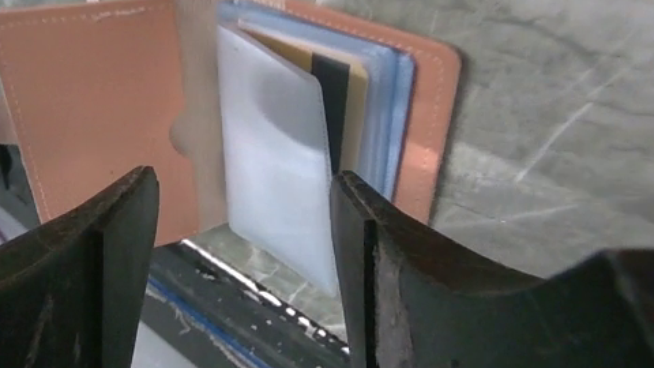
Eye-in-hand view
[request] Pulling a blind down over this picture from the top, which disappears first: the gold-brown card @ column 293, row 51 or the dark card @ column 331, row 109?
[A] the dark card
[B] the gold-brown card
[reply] B
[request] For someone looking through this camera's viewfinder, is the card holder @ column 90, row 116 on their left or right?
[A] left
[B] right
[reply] A
